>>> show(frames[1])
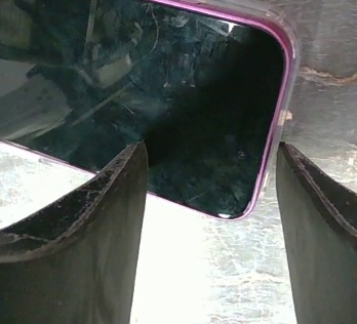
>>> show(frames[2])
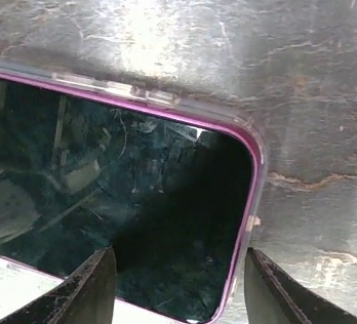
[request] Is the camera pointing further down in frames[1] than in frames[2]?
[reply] yes
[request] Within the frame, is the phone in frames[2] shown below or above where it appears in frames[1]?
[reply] below
